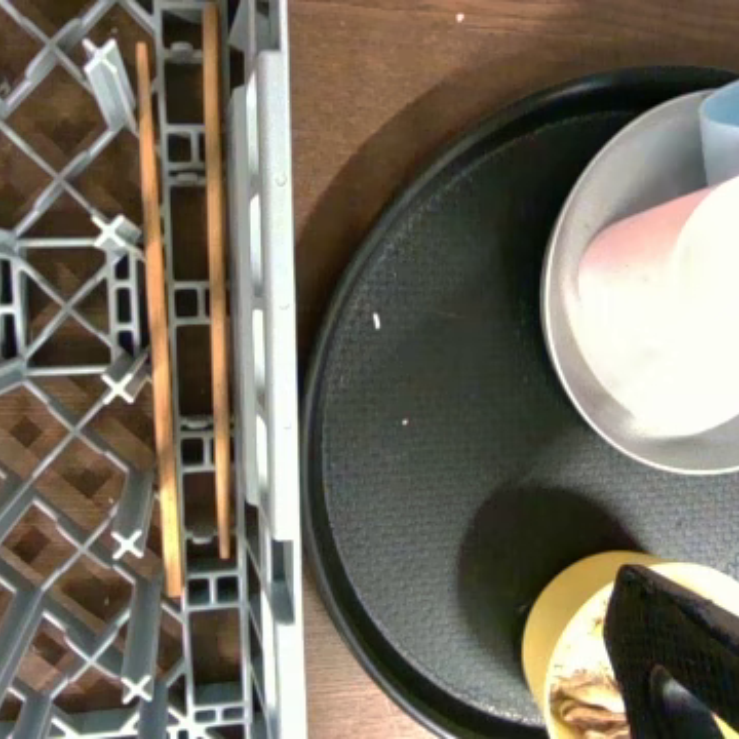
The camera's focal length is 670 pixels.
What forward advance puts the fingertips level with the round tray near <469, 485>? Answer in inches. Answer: 8.2
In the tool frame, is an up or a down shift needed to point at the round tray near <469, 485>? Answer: down
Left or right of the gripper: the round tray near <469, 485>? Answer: right
